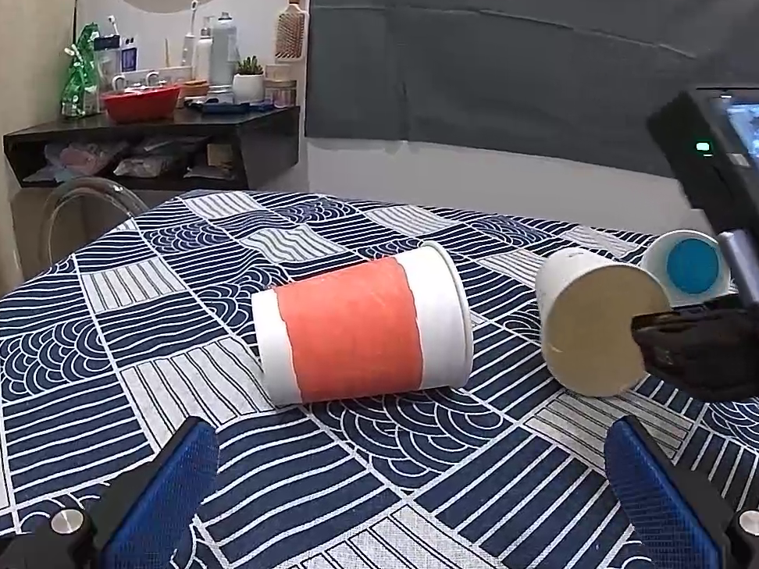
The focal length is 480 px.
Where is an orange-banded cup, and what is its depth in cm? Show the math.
Position in the image: (386, 325)
Opposite edges: (258, 345), (468, 310)
Size in pixels = √((468 − 258)² + (345 − 310)²) = 213 px
Real size ≈ 9.0 cm
Depth = focal length × real size / size in pixels = 480 × 9.0 / 213 = 20.3 cm
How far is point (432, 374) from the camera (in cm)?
21.2
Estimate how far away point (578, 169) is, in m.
1.023
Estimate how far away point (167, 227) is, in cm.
43.1
